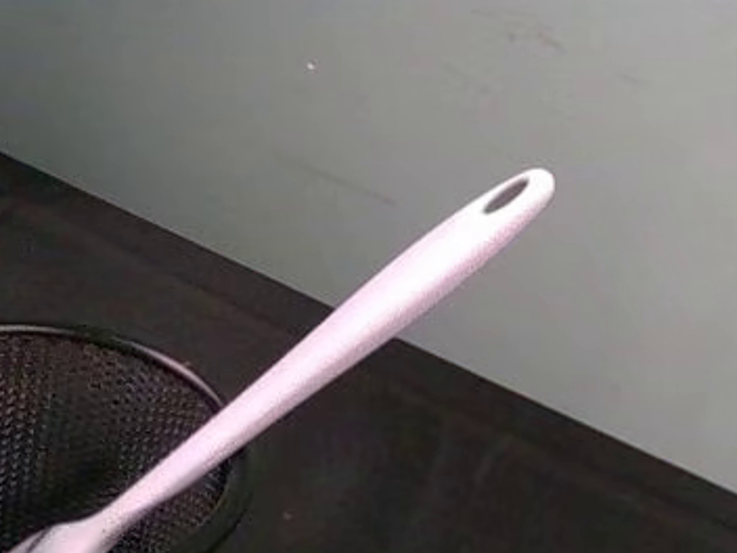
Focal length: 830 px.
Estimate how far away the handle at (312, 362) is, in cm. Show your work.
Real size ≈ 13.0 cm
Edges: (102, 531), (548, 174)
Apparent size = √((548 − 102)² + (531 − 174)²) = 571 px
Distance from the camera = focal length × real size / apparent size = 830 × 13.0 / 571 = 18.9 cm
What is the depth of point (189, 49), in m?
0.77
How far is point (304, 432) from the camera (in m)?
0.37
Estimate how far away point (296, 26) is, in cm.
73.4
